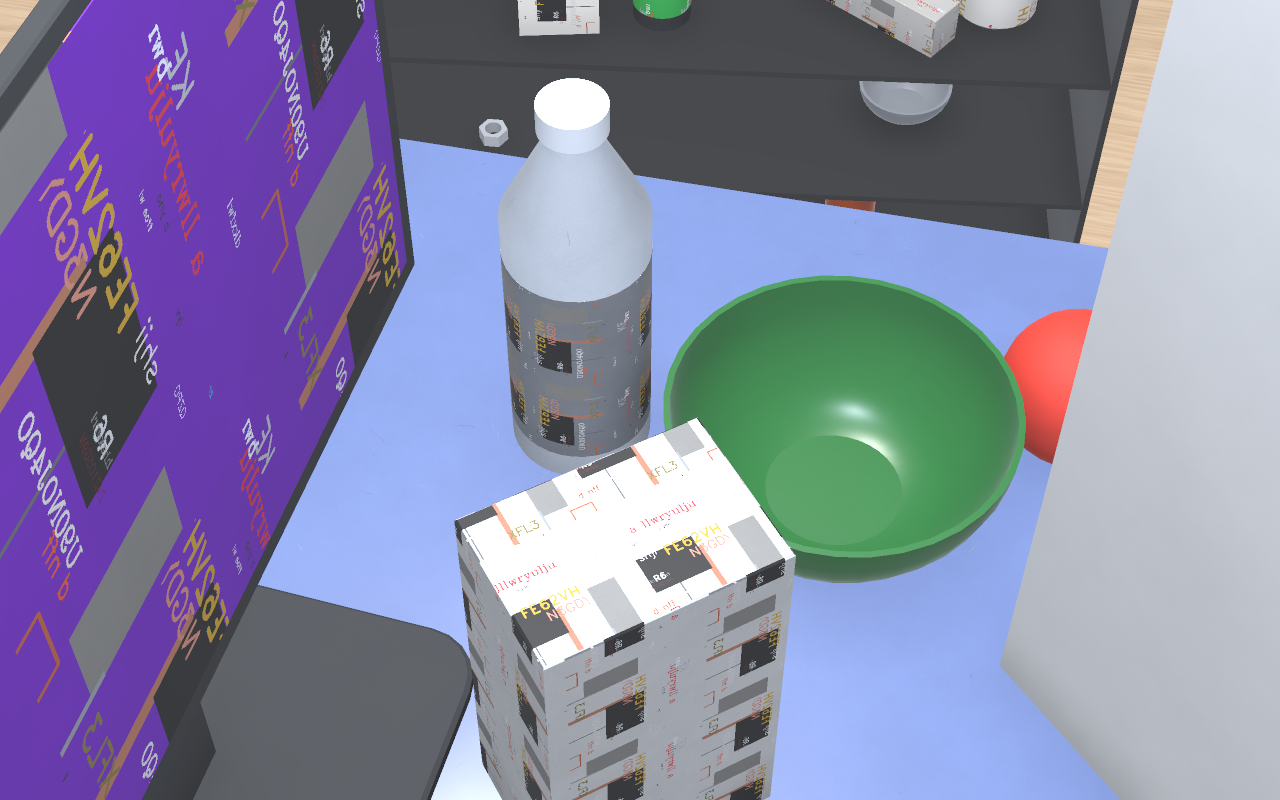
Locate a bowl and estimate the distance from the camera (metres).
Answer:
(854, 419), 0.959 metres

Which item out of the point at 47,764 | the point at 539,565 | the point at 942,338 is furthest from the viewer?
the point at 942,338

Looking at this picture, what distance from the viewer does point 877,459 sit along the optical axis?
946mm

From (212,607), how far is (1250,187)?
407 millimetres

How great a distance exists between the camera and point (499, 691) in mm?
757

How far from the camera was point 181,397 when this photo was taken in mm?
700

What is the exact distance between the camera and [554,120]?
2.633 feet

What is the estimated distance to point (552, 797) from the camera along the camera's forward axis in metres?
0.74

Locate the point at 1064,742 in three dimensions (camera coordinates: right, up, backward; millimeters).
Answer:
(178, -144, -857)

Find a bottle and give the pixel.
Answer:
[576,286]

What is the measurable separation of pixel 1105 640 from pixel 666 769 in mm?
178

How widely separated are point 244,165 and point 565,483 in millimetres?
158

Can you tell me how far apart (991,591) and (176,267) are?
40.7 centimetres

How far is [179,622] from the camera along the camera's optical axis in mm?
744

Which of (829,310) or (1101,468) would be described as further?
(829,310)

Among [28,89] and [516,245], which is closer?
[28,89]

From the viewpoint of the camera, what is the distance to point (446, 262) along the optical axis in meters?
1.03

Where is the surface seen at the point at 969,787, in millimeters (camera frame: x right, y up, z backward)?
(136, -160, -844)

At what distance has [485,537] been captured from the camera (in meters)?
0.71
